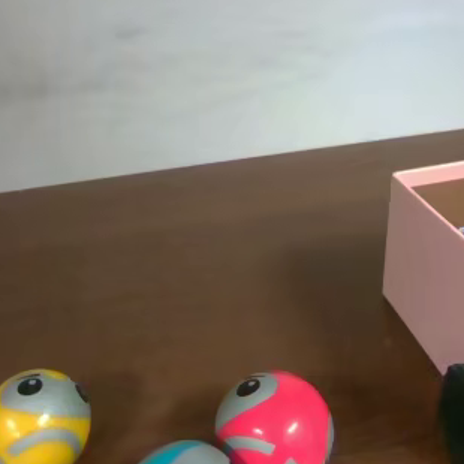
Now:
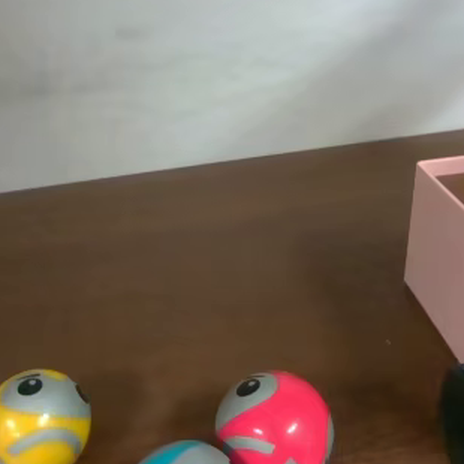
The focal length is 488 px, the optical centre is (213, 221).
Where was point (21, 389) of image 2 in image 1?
[21, 389]
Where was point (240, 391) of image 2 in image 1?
[240, 391]
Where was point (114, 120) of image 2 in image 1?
[113, 120]
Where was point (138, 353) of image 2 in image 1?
[137, 354]
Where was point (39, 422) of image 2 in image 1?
[39, 422]
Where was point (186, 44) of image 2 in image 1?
[185, 44]
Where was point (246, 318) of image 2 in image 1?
[245, 318]
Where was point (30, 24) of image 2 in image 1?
[29, 25]
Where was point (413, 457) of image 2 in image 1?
[411, 456]
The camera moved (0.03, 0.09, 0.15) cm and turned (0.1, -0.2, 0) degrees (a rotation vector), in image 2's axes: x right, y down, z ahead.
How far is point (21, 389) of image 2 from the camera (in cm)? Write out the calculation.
Match in image 1: (21, 389)
Lens distortion: small
Corrected for the turn = (21, 389) rotated by (-0.1, 0.2, 0) degrees = (23, 390)
Shift in x = 23 - 21 = 2 px, too small to triangulate
Depth ≈ 25.2 cm
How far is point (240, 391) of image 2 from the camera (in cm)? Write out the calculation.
Match in image 1: (240, 391)
Lens distortion: small
Corrected for the turn = (240, 391) rotated by (-0.1, 0.2, 0) degrees = (242, 392)
Shift in x = 242 - 240 = 2 px, too small to triangulate
Depth ≈ 24.1 cm
